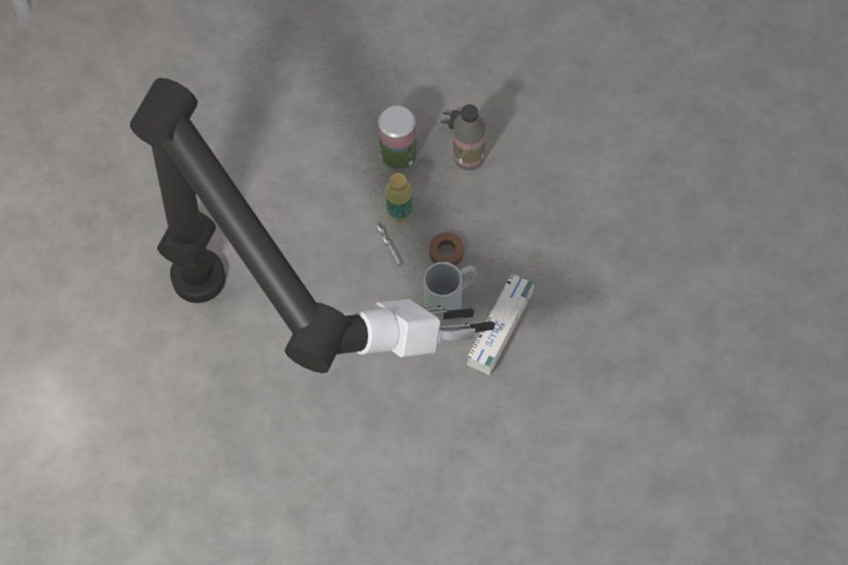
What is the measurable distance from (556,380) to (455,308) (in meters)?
0.21

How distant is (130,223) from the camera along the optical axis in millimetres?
3188

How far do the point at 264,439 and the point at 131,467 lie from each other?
22.8cm

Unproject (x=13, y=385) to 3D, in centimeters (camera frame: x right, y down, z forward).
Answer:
(-70.7, 17.7, 305.5)

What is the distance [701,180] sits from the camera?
3211 millimetres

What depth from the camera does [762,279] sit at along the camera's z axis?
3.12m

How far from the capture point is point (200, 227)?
2.94m

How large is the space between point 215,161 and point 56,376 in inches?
26.23

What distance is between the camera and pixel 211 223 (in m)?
2.98

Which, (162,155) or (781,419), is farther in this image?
(781,419)

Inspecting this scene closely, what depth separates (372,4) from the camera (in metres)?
3.38

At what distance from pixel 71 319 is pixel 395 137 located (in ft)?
2.14

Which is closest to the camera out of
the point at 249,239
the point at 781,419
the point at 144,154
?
the point at 249,239

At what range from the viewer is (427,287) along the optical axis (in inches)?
118.61

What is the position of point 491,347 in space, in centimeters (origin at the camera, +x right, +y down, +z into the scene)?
(11.5, 11.1, 303.3)

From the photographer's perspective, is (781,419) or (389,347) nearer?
(389,347)

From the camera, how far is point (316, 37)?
3355 millimetres

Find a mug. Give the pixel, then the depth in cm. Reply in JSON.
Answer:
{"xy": [445, 285], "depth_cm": 311.0}
